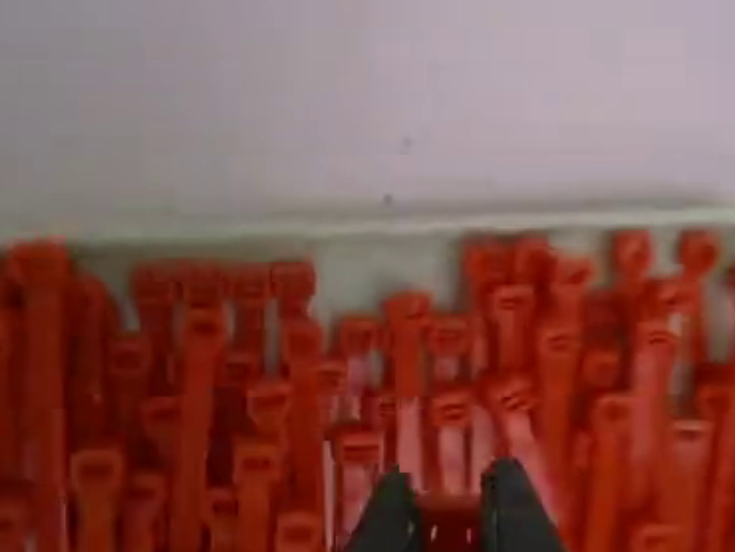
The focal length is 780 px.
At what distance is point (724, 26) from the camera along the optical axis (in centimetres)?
19.1

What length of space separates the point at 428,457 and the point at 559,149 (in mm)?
79

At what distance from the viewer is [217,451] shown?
0.168 metres

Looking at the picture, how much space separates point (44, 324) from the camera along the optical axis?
5.98 inches

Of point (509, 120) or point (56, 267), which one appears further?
point (509, 120)

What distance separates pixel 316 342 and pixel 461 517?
0.086 metres

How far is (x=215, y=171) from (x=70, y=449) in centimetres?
6.3

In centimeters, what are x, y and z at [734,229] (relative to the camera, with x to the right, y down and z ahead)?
(9.1, -1.1, 18.4)

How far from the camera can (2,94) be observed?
165 mm

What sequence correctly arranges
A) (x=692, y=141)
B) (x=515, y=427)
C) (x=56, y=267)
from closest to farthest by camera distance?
(x=56, y=267), (x=515, y=427), (x=692, y=141)

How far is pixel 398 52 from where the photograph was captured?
0.584 feet

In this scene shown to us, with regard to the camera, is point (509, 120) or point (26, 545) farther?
point (509, 120)

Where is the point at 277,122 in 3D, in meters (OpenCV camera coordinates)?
(-0.020, -0.034, 0.174)

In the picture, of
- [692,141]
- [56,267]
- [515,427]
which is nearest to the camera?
[56,267]

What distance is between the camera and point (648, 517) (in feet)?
0.585

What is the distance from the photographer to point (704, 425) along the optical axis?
18.2 centimetres

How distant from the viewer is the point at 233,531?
6.49 inches

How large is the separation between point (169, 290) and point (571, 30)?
112 millimetres

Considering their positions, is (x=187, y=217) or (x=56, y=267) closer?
(x=56, y=267)

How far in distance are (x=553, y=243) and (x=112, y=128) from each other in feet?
0.327

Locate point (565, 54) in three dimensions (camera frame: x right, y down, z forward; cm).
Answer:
(4.9, -5.5, 18.5)

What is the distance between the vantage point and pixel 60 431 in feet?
0.507

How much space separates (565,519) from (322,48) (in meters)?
0.120
